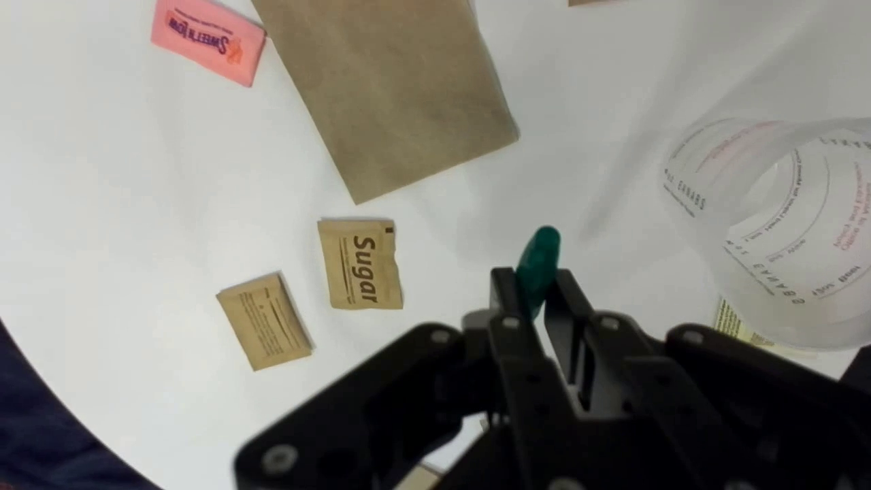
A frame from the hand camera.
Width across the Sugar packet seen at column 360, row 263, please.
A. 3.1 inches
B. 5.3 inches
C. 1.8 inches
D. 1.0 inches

C. 1.8 inches

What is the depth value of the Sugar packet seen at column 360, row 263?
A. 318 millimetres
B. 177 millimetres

A. 318 millimetres

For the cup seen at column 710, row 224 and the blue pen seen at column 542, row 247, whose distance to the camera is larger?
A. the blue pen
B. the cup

B. the cup

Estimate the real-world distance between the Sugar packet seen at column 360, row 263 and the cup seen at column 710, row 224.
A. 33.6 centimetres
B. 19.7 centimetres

B. 19.7 centimetres

